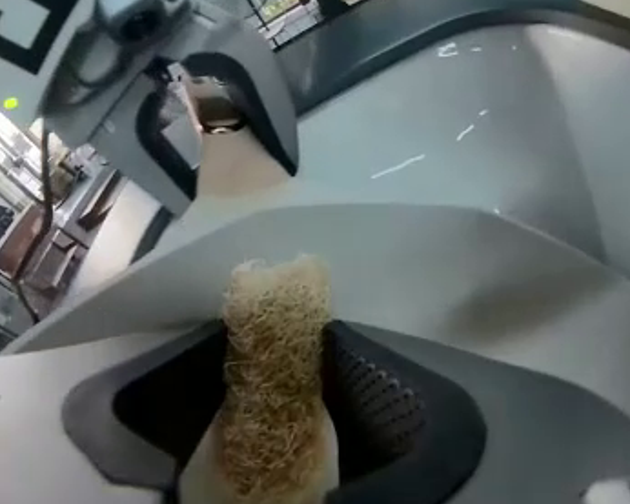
Prompt: Estimate how far from the lens the loofah scrubber seen at x=279, y=344 is. (in millimeters)
Response: around 103 mm

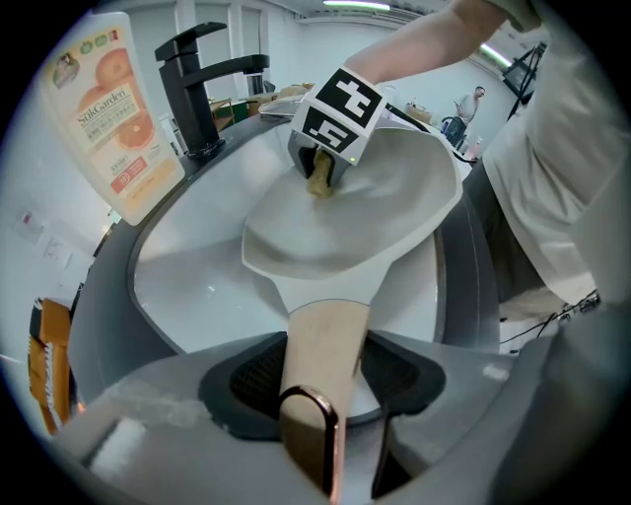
Prompt: Estimate how far from the lens the scrubber seen at x=319, y=177 is. (in millimeters)
Response: around 254 mm

